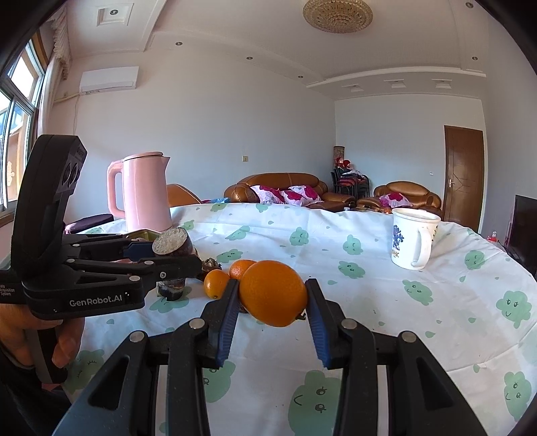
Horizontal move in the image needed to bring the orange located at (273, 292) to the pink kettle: left.
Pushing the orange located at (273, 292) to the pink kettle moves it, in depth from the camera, farther
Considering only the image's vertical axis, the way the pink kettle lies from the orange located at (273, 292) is up.
